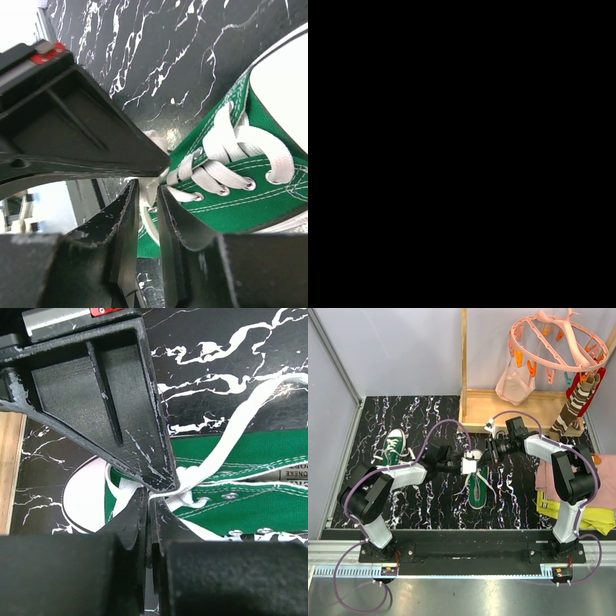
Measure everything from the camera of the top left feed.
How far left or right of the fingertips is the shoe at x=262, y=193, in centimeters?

Right 6.6 cm

